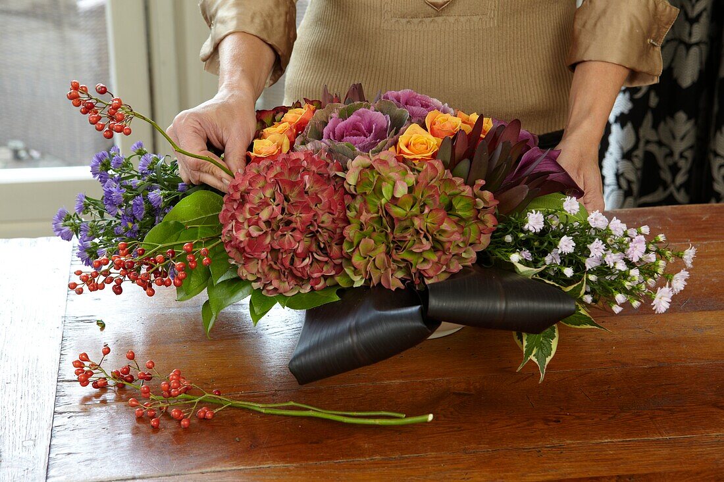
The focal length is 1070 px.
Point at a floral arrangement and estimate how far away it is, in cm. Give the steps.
Position in the image: (366, 224)
Edge pixels: (62, 211), (692, 250)
Size in the image = sqrt((692 - 62)**2 + (250 - 211)**2) = 631 px
Real size ~ 70.0 cm
Distance = focal length * real size / size in the image = 1070 * 70.0 / 631 = 118.7 cm
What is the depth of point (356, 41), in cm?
165.9
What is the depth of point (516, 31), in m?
1.643
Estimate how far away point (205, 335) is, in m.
1.296
